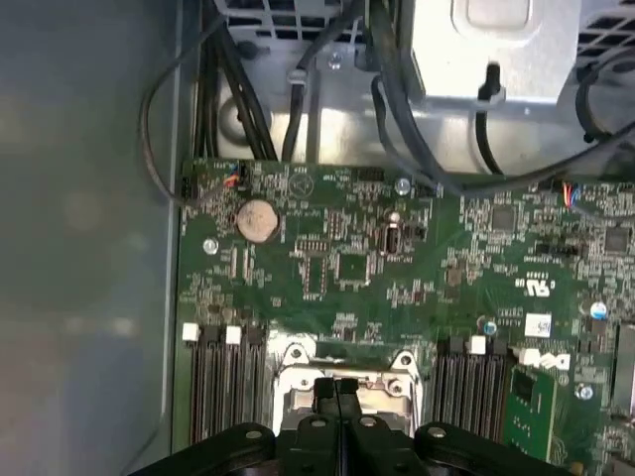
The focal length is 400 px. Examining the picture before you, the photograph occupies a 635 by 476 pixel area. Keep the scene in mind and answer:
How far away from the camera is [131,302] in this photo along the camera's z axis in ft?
0.516

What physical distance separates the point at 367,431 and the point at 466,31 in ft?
0.382

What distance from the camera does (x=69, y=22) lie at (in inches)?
4.19

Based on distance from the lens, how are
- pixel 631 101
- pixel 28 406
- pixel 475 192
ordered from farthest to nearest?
1. pixel 631 101
2. pixel 475 192
3. pixel 28 406

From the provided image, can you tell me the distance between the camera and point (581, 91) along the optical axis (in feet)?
0.601

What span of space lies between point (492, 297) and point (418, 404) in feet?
0.218

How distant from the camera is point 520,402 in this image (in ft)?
0.602

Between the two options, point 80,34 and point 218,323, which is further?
point 218,323

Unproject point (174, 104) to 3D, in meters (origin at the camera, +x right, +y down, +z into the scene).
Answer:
(-0.068, -0.066, 0.188)

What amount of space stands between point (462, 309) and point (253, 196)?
0.120 metres

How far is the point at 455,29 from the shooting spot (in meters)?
0.113

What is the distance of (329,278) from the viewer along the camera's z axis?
200 mm

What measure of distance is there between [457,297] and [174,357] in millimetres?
149

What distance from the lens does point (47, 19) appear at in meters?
0.098

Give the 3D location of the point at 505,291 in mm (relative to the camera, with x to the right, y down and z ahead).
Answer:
(96, 25, 199)

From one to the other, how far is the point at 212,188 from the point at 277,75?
0.077m

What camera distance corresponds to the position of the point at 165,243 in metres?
0.189

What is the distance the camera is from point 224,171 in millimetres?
198

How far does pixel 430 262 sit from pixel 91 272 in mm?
149

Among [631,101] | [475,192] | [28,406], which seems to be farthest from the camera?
[631,101]

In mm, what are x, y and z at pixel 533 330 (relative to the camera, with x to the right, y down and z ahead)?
(111, 45, 199)

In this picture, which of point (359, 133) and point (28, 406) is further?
point (359, 133)
